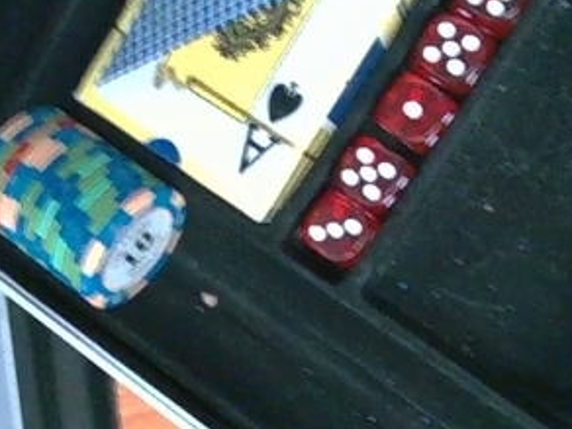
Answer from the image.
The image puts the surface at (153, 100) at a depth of 21 cm.
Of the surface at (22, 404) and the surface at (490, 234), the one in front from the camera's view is the surface at (490, 234).
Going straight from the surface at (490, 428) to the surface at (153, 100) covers 12 cm.
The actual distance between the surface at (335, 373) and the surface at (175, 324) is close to 5 cm.
